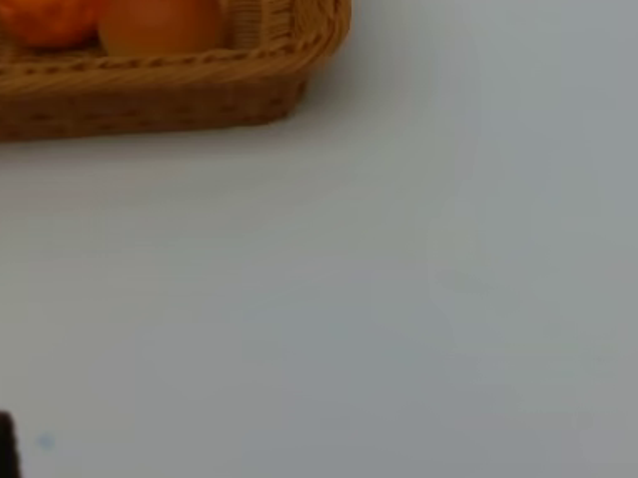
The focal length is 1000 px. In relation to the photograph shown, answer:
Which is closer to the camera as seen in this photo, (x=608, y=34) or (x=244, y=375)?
(x=244, y=375)

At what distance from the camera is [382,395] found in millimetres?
433

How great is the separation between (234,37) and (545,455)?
12.08 inches

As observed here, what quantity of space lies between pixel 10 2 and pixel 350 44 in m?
0.191

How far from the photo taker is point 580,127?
529 millimetres

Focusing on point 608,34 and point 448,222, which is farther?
point 608,34

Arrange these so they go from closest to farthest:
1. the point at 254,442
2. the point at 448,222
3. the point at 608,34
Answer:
the point at 254,442
the point at 448,222
the point at 608,34

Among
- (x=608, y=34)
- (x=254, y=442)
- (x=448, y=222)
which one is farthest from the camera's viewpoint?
(x=608, y=34)

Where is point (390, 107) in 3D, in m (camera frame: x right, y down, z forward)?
(0.040, -0.073, 0.553)

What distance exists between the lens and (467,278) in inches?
18.50

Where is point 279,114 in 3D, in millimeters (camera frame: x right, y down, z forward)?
(-22, -68, 544)

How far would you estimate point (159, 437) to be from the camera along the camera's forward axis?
43.0 centimetres

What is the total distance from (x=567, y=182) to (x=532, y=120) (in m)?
0.049

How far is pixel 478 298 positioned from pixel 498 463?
8.3 centimetres

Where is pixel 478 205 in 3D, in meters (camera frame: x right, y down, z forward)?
(0.080, -0.017, 0.499)

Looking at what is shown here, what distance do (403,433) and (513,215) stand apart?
132 millimetres

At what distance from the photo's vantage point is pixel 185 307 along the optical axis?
474 millimetres

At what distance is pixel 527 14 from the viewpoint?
59.7 cm

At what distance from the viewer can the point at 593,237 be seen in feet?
1.573

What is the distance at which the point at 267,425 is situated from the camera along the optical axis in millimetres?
429

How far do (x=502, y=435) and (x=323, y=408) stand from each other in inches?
2.97

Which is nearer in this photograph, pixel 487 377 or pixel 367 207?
pixel 487 377

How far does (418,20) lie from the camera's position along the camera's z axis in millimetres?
602
